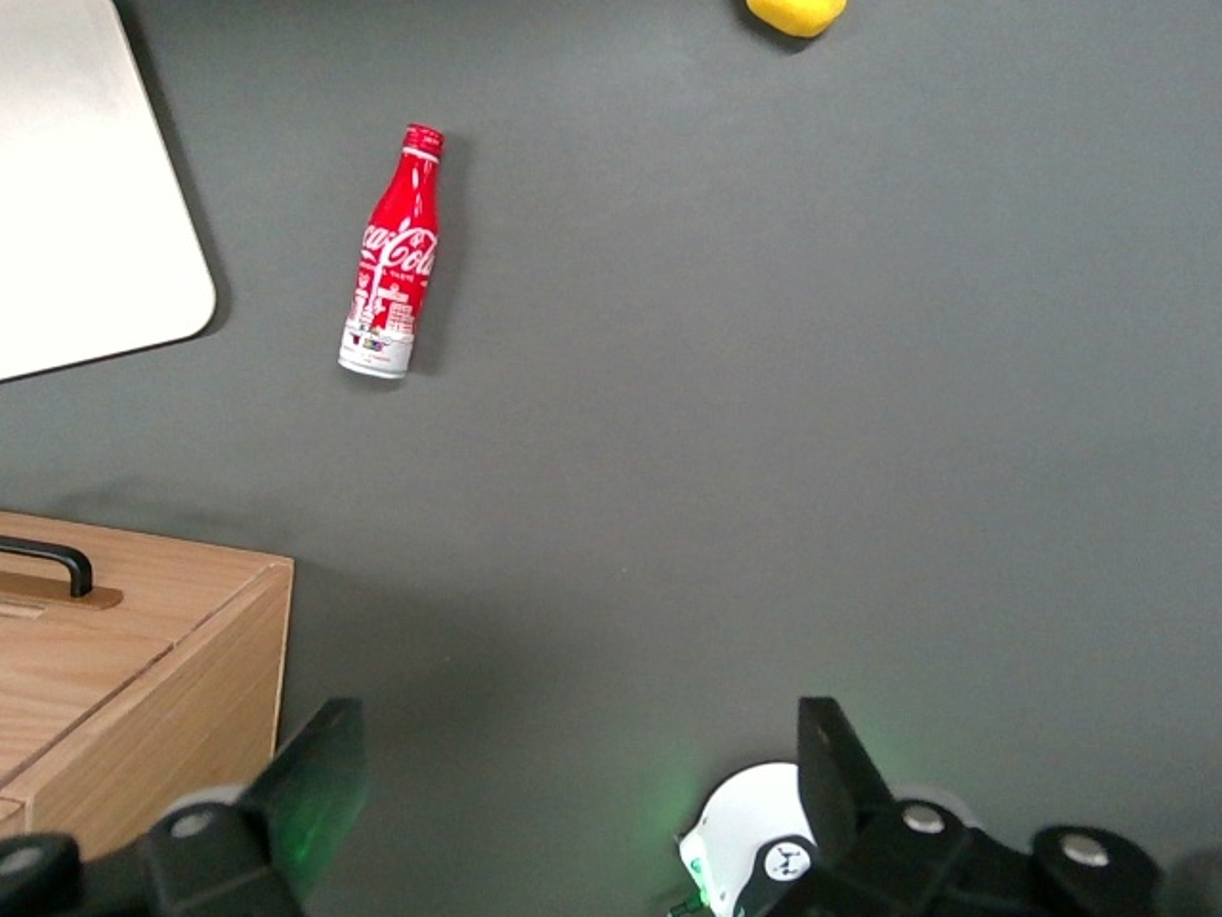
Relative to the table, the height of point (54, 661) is 0.21 metres.
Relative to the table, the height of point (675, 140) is 0.00 metres.
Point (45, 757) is 0.28 metres above the table.
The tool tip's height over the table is 0.48 metres.
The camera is 0.62 metres above the table.
